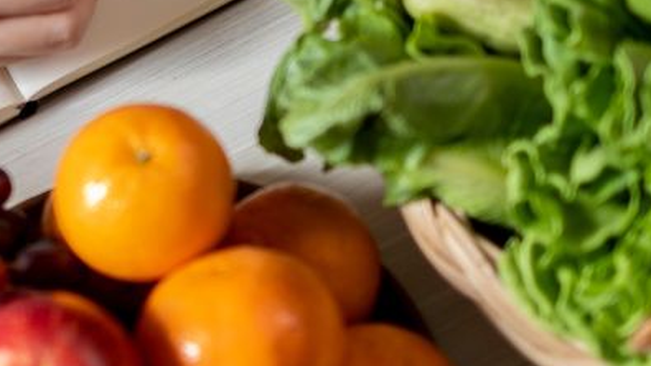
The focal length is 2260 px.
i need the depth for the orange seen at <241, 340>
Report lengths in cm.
roughly 78.0 centimetres
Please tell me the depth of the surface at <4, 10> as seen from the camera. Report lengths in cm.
roughly 95.7 centimetres
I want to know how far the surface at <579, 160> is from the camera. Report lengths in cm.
roughly 74.8 centimetres
